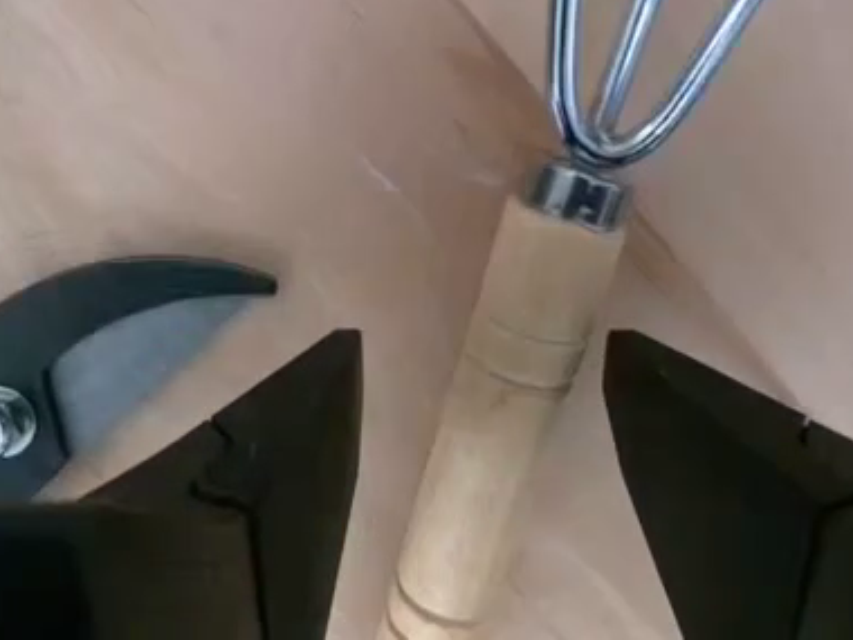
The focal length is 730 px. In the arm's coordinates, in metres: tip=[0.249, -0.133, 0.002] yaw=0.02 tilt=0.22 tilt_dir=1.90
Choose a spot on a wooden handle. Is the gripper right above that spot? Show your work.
Wooden handle: at (555, 259)
Going straight down, the gripper lands at: (490, 369)
Offset right in the picture ≈ 0.008 m
Offset up in the picture ≈ 0.019 m
Picture right, in the arm's axes = (cos(yaw), sin(yaw)) = (cos(0.02), sin(0.02)) = (1.000, 0.020)
Picture up, in the arm's axes = (-sin(yaw), cos(yaw)) = (-0.020, 1.000)
Move = offset right × picture right + offset up × picture up = 0.008 × (1.000, 0.020) + 0.019 × (-0.020, 1.000) = (0.008, 0.019) m
New position = tip + move = (0.249, -0.133) + (0.008, 0.019) = (0.257, -0.114) m
Length of the move = √(0.008² + 0.019²) = 0.021 m
Lined up (within 0.02 m)? 0.021 ≥ 0.02, so no
